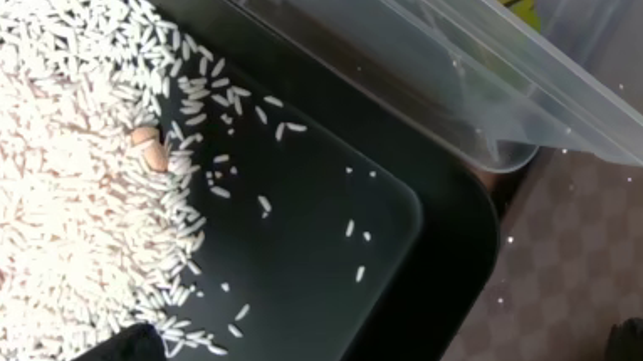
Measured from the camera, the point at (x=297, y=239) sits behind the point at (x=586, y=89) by 97 millimetres.
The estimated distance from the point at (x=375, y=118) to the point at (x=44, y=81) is 104 millimetres.
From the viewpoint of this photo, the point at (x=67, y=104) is 179 millimetres away.
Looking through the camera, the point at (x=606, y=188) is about 222 millimetres away.
